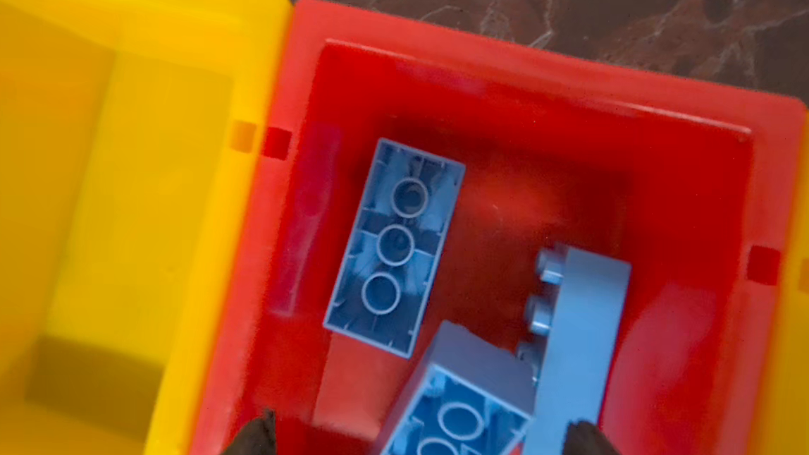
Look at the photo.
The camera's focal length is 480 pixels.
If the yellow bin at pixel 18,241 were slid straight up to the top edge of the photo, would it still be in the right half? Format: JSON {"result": "no"}
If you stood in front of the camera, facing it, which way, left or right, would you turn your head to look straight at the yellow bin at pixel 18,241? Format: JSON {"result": "right"}
